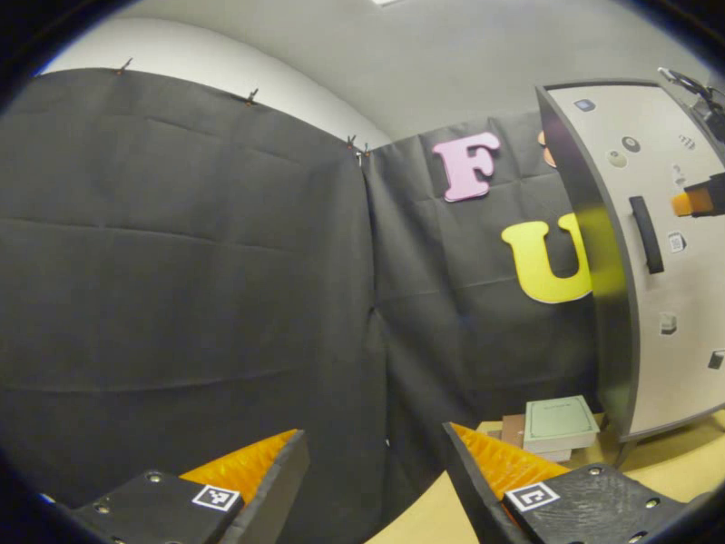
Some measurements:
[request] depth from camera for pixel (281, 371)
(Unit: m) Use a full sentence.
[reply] From the lens, pixel (281, 371) is about 0.718 m away.
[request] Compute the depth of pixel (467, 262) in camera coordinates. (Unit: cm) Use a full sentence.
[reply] Relative to the camera, pixel (467, 262) sits at a depth of 103.2 cm.
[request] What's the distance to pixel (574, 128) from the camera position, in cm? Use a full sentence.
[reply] The distance between the lens and pixel (574, 128) is 44.9 cm.
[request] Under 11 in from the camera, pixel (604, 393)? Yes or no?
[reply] No
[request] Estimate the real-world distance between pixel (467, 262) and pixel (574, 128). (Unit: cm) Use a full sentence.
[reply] The actual distance between pixel (467, 262) and pixel (574, 128) is close to 67.8 cm.
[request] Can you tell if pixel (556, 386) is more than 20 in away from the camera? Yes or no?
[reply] Yes
